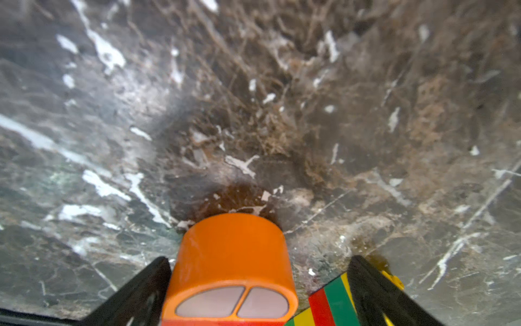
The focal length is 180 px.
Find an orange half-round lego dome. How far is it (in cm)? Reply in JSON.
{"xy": [232, 276], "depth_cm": 7.3}
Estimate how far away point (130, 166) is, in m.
0.08
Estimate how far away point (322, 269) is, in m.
0.14
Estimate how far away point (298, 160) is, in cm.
8.4
